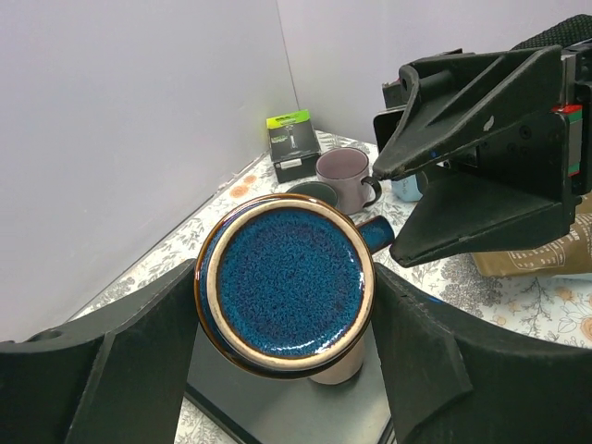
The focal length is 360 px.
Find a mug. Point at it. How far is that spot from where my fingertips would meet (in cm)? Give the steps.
Where the fingertips would meet: at (285, 269), depth ≈ 14.9 cm
Mug: at (344, 166), depth ≈ 64.3 cm
Ahead = object depth - fingertip depth = 64.3 - 14.9 = 49.4 cm
Right of the fingertips ≈ 10.0 cm
Down from the fingertips ≈ -12.1 cm
Straight-line distance = sqrt(ahead^2 + right^2 + down^2) = sqrt(49.4^2 + 10.0^2 + (-12.1)^2) = 51.8 cm
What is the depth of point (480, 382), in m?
0.06
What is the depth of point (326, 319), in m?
0.11
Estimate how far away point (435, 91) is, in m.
0.18
